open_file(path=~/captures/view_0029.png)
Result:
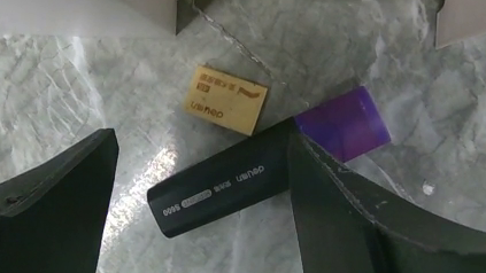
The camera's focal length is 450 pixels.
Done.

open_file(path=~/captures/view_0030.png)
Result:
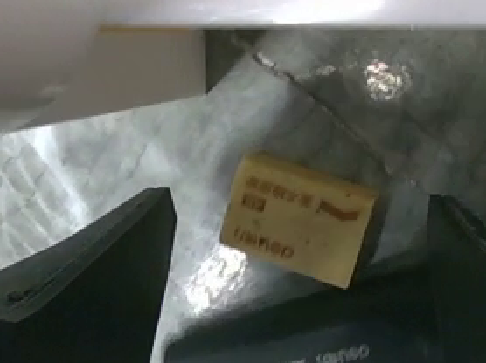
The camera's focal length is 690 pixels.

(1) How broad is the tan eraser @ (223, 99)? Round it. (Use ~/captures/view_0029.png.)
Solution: 2cm
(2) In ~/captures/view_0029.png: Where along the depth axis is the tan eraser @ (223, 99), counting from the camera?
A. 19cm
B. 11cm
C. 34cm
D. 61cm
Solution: A
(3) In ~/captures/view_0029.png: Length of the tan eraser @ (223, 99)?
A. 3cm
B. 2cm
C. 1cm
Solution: A
